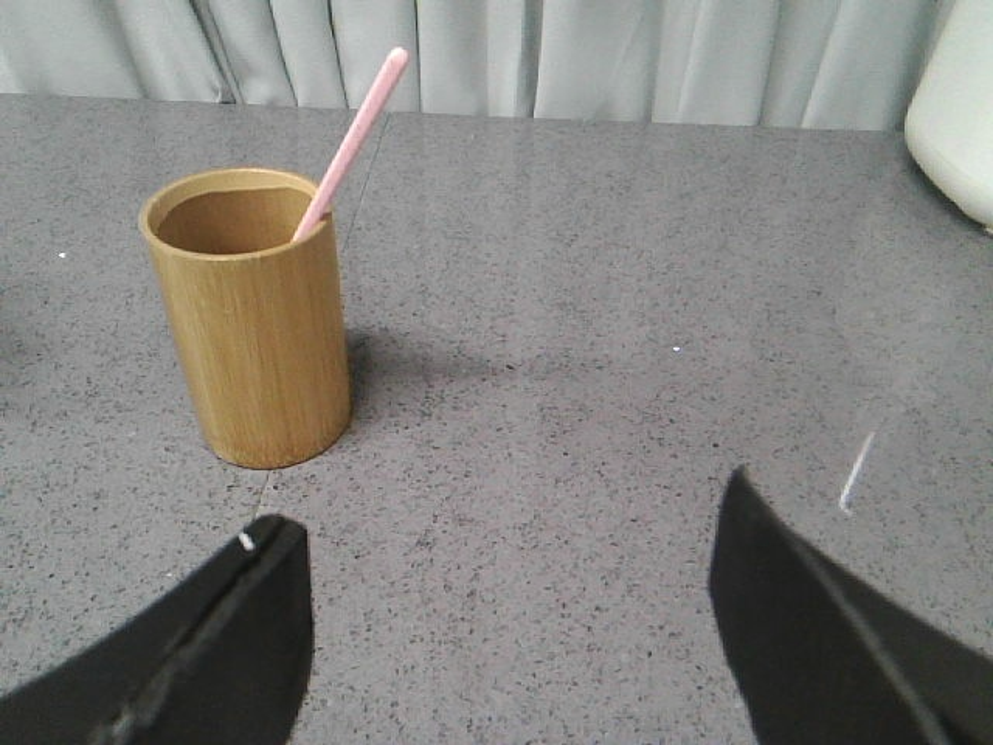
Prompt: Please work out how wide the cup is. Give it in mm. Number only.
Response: 78

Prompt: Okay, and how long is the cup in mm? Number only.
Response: 150

